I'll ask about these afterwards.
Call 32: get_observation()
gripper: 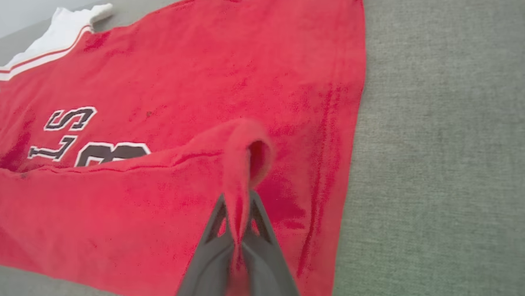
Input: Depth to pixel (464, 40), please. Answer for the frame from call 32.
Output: Approximately 180 mm.
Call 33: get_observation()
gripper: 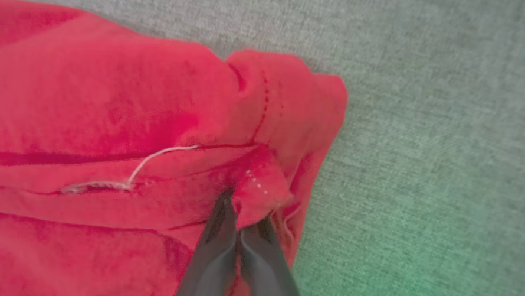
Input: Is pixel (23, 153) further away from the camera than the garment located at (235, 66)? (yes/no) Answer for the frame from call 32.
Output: Yes.
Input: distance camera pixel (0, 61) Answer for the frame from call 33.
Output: Approximately 98 mm.
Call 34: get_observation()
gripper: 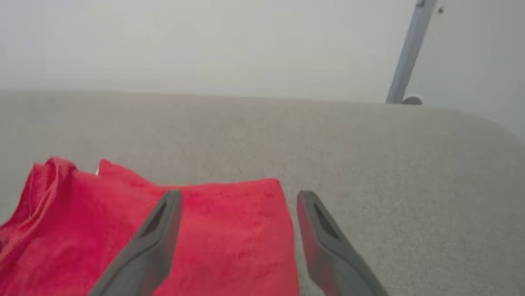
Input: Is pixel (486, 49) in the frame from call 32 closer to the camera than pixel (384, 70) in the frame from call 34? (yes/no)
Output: Yes.
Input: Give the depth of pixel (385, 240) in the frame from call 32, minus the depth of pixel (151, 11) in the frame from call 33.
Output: 49 mm.
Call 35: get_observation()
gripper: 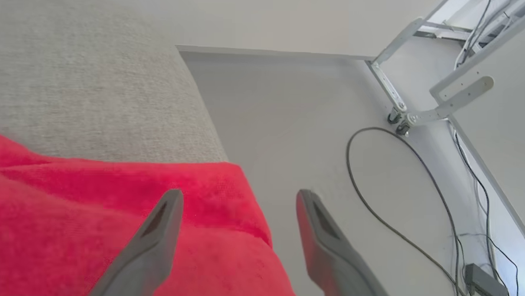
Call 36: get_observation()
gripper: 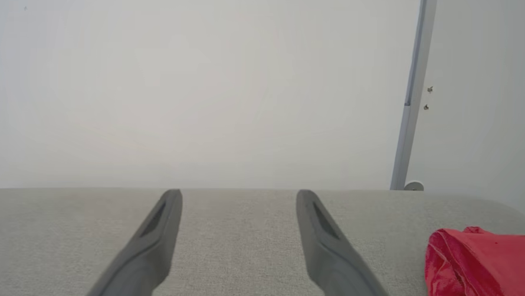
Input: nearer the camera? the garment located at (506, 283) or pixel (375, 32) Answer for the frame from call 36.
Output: The garment located at (506, 283).
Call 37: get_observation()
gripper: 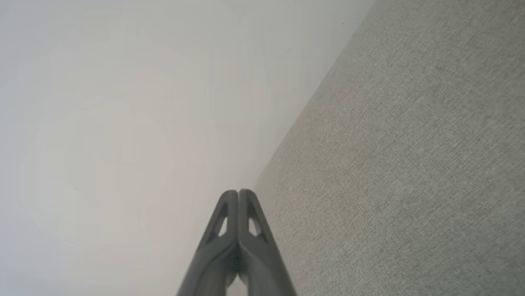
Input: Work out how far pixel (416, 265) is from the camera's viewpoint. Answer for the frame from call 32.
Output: Approximately 144 mm.
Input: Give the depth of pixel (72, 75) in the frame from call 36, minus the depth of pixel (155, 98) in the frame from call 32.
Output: 363 mm.
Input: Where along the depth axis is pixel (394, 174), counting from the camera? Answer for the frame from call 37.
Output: Approximately 217 mm.
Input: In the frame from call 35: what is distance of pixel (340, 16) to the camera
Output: Approximately 785 mm.
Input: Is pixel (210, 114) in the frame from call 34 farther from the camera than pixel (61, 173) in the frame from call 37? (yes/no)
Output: No.
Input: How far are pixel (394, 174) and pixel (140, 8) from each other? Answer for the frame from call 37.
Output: Approximately 489 mm.
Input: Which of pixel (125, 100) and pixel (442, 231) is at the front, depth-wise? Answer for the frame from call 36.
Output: Pixel (442, 231).
